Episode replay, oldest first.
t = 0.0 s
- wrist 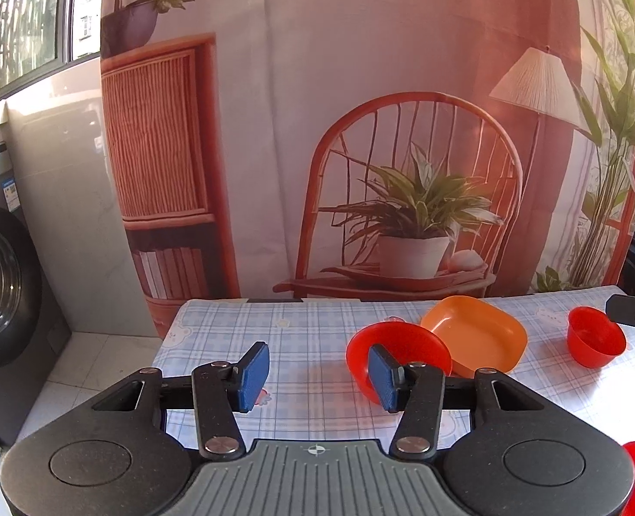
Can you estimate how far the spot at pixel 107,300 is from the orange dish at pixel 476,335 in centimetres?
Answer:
119.8 cm.
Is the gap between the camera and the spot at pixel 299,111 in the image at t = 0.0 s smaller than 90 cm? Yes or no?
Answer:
Yes.
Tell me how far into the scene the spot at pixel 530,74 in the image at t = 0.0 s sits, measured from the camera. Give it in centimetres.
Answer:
36.2 cm.
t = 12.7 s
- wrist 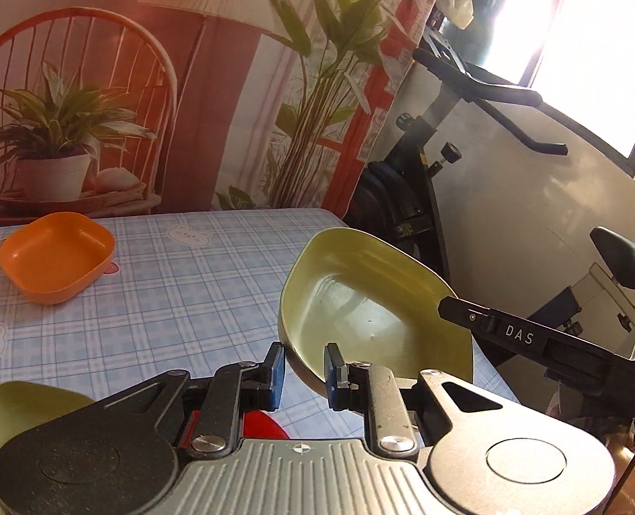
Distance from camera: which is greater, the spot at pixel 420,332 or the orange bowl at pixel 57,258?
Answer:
The orange bowl at pixel 57,258.
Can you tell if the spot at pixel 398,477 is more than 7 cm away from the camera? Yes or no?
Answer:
No.
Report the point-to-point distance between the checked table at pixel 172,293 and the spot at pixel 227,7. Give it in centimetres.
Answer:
42.3 cm.
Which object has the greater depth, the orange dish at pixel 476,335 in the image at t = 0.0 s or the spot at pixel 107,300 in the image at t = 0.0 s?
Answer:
The spot at pixel 107,300 in the image at t = 0.0 s.
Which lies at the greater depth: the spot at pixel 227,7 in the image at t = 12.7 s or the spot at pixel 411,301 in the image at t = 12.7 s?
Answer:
The spot at pixel 227,7 in the image at t = 12.7 s.
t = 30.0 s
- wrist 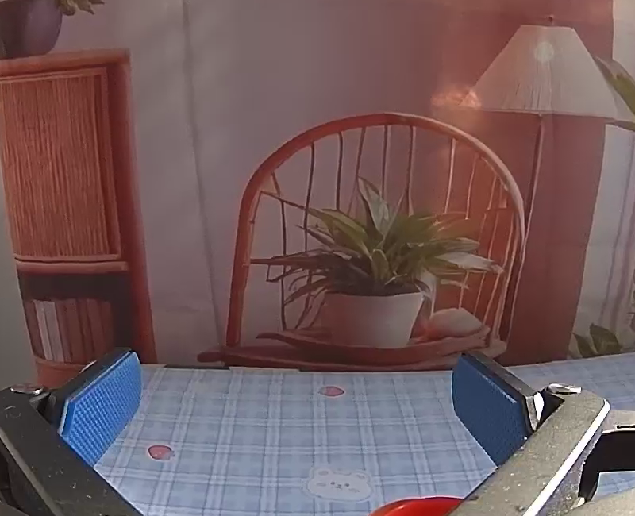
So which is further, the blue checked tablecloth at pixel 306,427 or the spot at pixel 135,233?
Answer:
The spot at pixel 135,233.
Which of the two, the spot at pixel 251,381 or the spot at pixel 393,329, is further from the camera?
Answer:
The spot at pixel 393,329.
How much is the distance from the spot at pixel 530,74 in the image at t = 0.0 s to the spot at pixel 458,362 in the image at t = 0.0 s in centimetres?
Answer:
45.2 cm.
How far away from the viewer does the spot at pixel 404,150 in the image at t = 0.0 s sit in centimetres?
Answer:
43.9 cm.
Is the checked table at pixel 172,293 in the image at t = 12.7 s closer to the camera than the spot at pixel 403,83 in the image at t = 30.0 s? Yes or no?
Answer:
Yes.
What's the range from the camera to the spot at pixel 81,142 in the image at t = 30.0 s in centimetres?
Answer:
66.7 cm.
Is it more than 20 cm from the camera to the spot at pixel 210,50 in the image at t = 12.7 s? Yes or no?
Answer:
Yes.
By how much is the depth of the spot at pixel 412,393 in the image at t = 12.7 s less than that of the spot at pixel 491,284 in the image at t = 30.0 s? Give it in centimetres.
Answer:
69.4 cm.
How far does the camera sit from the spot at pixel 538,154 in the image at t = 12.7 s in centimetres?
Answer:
68.2 cm.
